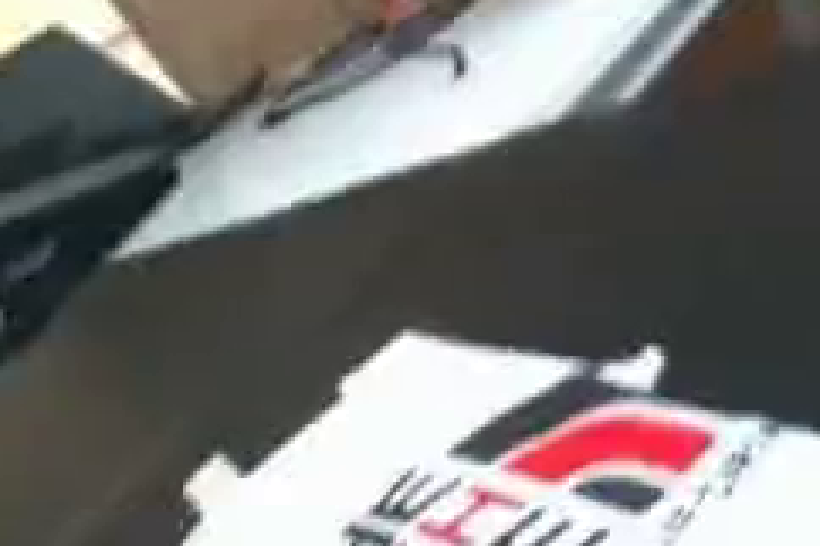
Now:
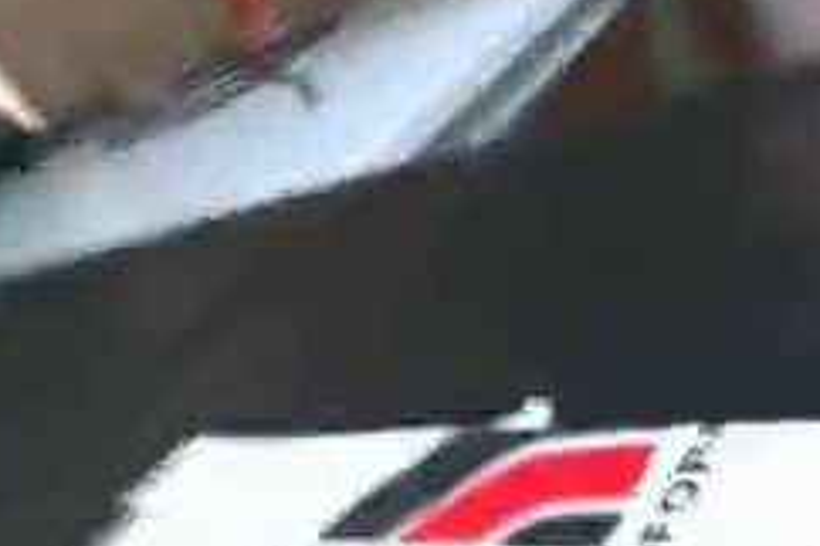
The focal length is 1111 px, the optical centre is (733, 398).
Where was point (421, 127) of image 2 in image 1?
[567, 86]
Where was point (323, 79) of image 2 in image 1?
[469, 48]
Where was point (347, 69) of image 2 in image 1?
[492, 37]
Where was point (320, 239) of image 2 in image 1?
[482, 191]
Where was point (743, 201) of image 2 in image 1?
out of view
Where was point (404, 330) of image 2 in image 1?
[574, 267]
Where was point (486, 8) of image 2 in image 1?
out of view
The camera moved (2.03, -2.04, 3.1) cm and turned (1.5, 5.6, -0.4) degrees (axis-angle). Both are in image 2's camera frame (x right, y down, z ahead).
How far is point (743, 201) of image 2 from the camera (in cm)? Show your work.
Same point in image 1: out of view, so can't triangulate
Depth: about 47.0 cm
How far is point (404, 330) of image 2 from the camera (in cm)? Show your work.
Same point in image 1: (574, 267)
Lens distortion: small
With the camera's turn undone = (574, 267) rotated by (-1.5, -5.6, 0.4) degrees = (463, 293)
Disparity in x = 463 - 404 = 59 px
Pixels from centre = 463 - 733 = -270 px
Depth = (focal length * move right - pixels from centre * move ahead) / disparity = (1111 * 2.03 - (-270) * 3.1) / 59 = (2255.33 - (-837)) / 59 = 3092.33 / 59 = 52.4 cm
